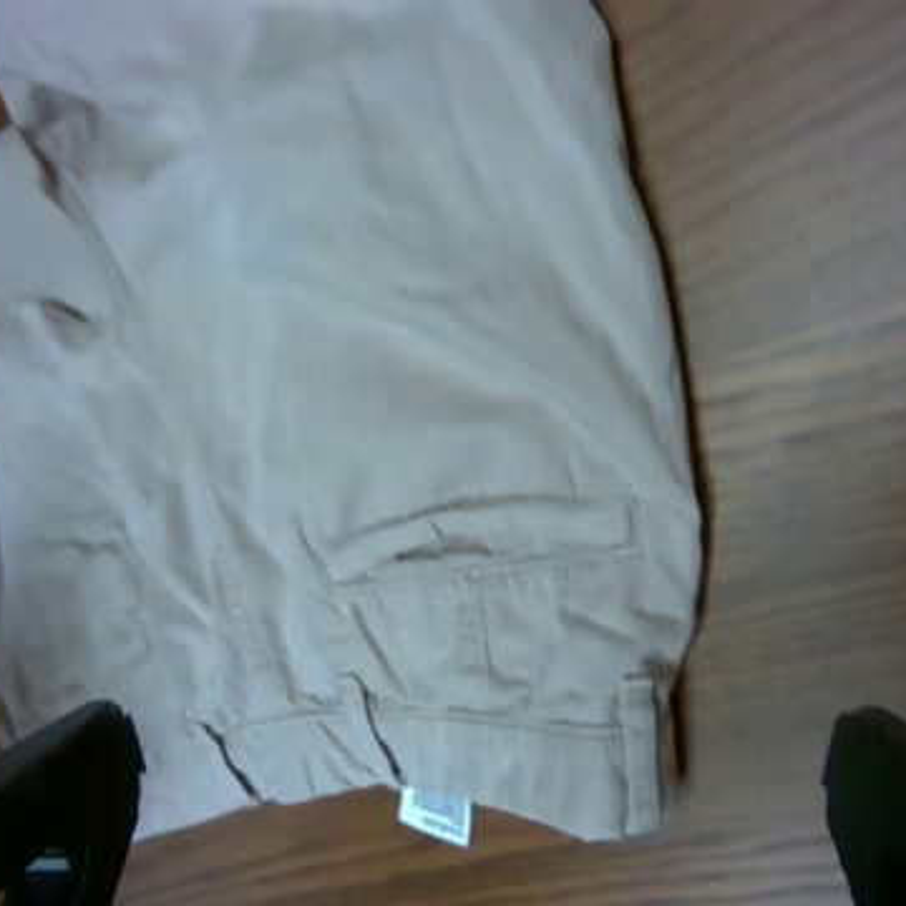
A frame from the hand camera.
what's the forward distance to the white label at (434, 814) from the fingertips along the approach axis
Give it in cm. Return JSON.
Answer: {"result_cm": 19.1}
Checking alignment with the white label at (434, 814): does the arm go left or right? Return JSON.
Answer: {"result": "left"}
